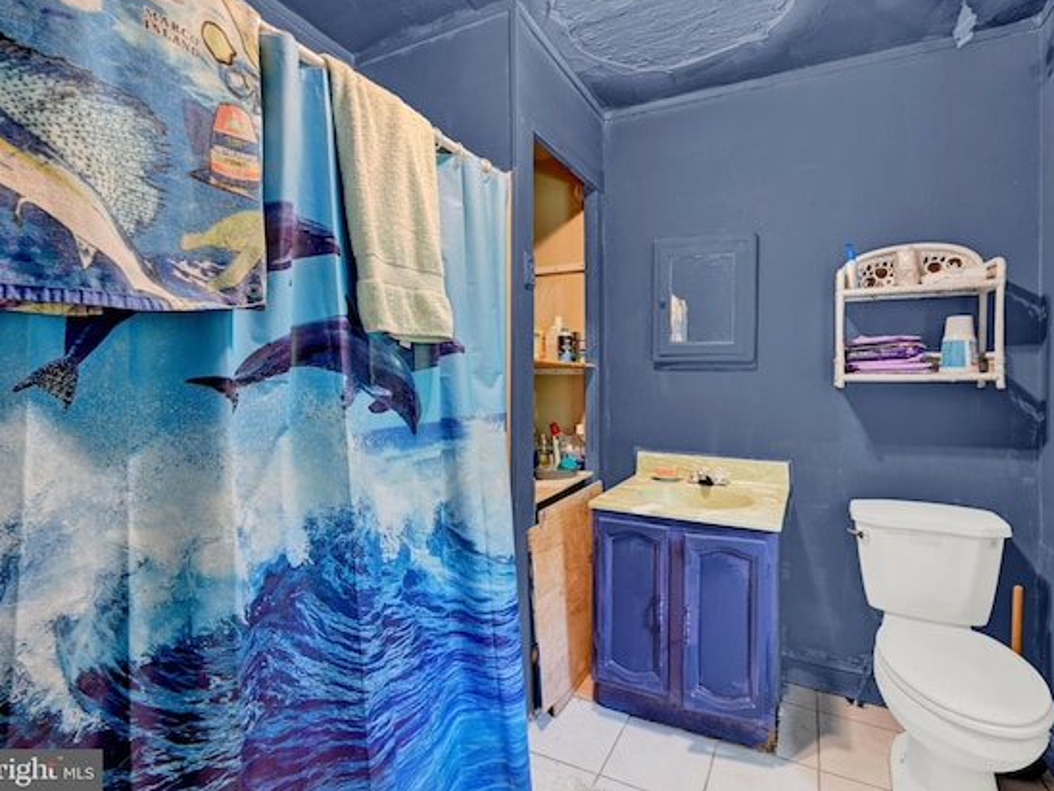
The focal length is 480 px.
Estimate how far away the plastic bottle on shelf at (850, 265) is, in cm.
182.8
